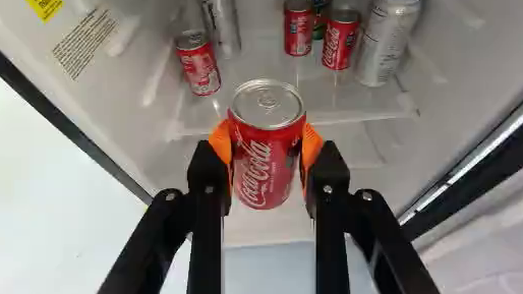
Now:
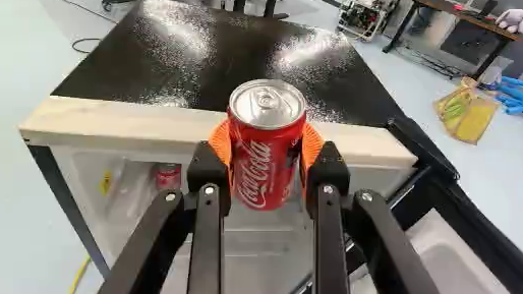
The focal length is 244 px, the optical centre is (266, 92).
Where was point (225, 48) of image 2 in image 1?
out of view
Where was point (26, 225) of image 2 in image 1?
[85, 169]
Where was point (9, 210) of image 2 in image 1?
[67, 157]
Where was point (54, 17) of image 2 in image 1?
out of view
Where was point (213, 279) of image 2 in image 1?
on the gripper
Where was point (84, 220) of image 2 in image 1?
[12, 61]
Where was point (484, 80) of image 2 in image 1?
out of view
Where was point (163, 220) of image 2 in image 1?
on the gripper
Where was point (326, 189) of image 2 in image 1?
on the gripper
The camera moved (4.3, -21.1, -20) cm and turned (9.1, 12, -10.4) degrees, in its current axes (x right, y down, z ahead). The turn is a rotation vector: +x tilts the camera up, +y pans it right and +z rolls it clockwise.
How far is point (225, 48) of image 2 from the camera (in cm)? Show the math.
Match in image 1: out of view, so can't triangulate
Depth by eye ≈ 41.8 cm
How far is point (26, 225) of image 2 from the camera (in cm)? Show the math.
Match in image 1: (85, 169)
Lens distortion: too large to triangulate
Depth by eye ≈ 77.2 cm
